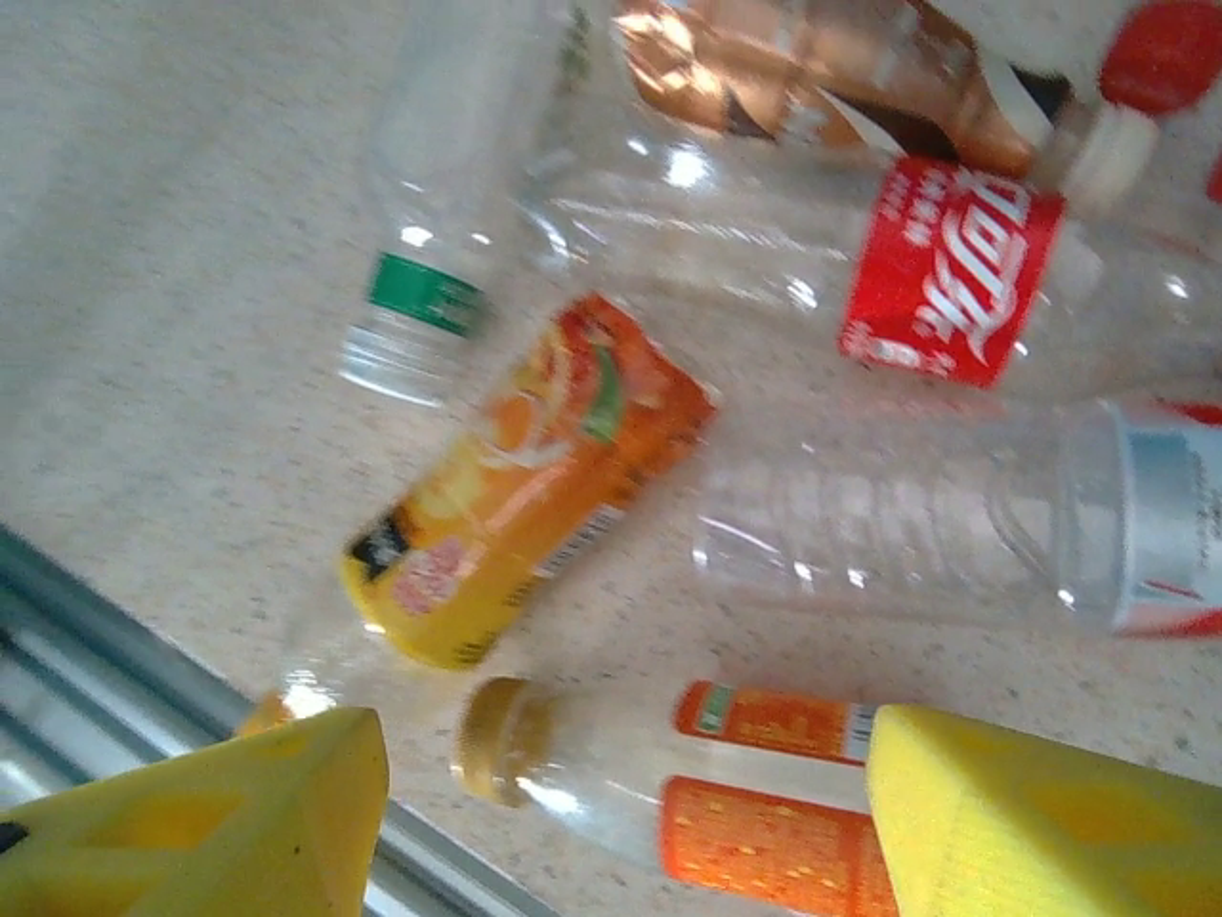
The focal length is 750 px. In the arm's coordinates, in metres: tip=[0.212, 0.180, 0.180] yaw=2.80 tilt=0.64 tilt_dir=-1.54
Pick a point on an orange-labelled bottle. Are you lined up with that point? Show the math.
Orange-labelled bottle: at (764, 824)
Where the gripper would land if lowered vertically: (755, 630)
Error right in the picture: about 0.006 m
Error up in the picture: about -0.044 m
Picture right, in the arm's axes = (cos(yaw), sin(yaw)) = (cos(2.80), sin(2.80)) = (-0.942, 0.335)
Picture up, in the arm's axes = (-sin(yaw), cos(yaw)) = (-0.335, -0.942)
Move = error right * picture right + error up * picture up = 0.006 * (-0.942, 0.335) + (-0.044) * (-0.335, -0.942) = (0.009, 0.043) m
New position = tip + move = (0.212, 0.180) + (0.009, 0.043) = (0.221, 0.223) m
Distance to move = sqrt(0.009^2 + 0.043^2) = 0.044 m
Lined up (within 0.02 m)? 0.044 >= 0.02, so no
